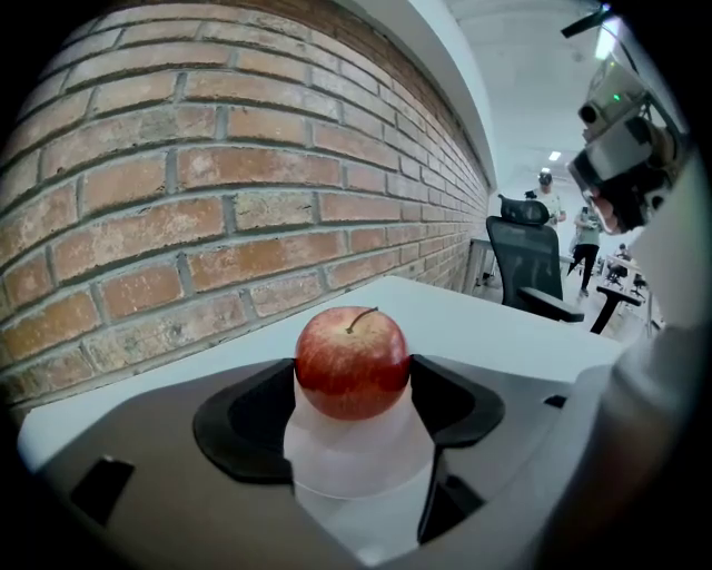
Need to know how much deeper point (455, 238) is than point (404, 253). Use mm. Format: JSON
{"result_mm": 351}
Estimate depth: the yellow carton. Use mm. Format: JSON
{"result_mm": null}
Give the pixel coordinates of the shiny red apple. Format: JSON
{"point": [353, 362]}
Checking: how far is point (229, 275) from my camera right now, in mm? Format: JSON
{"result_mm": 173}
